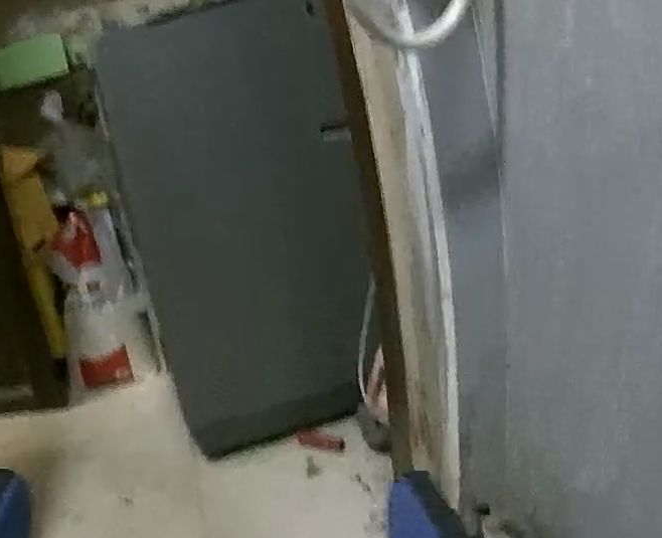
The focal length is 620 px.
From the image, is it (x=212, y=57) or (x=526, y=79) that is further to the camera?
(x=212, y=57)

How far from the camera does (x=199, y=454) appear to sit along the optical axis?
1249 millimetres

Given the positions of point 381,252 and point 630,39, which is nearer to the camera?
point 630,39

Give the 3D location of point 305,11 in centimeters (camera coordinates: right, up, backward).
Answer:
(-3.0, 46.9, -106.5)

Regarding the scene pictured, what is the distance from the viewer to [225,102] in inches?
41.07

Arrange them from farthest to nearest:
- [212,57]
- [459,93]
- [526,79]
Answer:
[212,57], [459,93], [526,79]

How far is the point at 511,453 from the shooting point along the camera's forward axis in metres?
0.891

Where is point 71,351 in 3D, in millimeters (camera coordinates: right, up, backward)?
(-706, -224, -1581)

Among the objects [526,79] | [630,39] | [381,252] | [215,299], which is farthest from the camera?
[215,299]

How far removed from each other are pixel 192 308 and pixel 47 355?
0.677 meters

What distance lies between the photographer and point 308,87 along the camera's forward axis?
3.580ft

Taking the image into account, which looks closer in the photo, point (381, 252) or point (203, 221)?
point (381, 252)

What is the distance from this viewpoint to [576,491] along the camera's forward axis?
727mm

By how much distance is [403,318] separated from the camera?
0.857 m

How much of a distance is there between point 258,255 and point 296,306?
0.409 feet

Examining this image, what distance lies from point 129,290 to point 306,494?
2.713 feet

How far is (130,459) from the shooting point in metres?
1.255

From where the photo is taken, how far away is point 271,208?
3.646 ft

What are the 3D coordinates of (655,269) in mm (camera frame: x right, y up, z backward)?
(314, 6, -536)

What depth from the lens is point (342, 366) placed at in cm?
123.5

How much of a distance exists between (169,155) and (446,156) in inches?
19.60

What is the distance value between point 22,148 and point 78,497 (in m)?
0.970

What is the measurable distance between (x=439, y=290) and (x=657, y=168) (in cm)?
37.0
